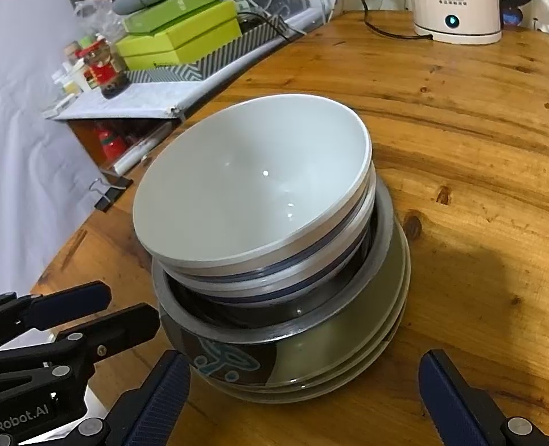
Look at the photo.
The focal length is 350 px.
### Give the pixel coordinates of the stacked bowls. Not visible? Then just say 'skip'.
x=252, y=193

### What's the camera depth reading for the spot at pixel x=151, y=99?
Approx. 57.2 centimeters

